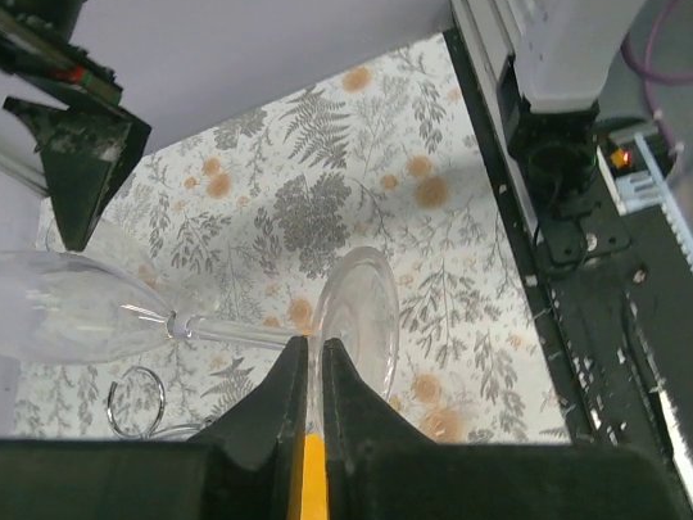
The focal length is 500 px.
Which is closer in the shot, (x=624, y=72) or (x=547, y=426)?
(x=547, y=426)

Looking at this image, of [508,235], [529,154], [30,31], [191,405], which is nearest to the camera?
[30,31]

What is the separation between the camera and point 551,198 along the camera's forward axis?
499 millimetres

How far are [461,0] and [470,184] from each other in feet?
0.916

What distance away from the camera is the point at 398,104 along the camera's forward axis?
648 mm

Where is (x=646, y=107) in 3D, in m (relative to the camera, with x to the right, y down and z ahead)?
(0.309, -0.157, 0.531)

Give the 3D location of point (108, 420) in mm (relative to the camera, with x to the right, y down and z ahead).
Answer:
(-306, 206, 617)

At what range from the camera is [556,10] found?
0.340m

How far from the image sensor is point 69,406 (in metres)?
0.648

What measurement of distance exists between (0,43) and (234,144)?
1.614 ft

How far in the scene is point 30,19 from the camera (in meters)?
0.222

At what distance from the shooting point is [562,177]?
471mm

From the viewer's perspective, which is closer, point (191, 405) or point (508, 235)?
point (508, 235)

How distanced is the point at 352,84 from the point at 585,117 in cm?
36.1

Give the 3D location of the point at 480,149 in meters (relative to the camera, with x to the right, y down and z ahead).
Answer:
(0.155, -0.128, 0.593)

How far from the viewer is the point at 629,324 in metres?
0.455

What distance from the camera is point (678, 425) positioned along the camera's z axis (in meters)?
0.412

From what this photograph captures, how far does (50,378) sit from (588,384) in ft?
2.232

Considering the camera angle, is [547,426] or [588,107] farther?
[547,426]

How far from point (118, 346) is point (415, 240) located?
1.331 feet

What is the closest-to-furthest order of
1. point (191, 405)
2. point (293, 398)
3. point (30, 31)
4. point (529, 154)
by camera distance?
point (293, 398) → point (30, 31) → point (529, 154) → point (191, 405)

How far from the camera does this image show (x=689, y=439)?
406 millimetres

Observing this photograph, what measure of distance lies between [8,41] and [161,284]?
469 mm
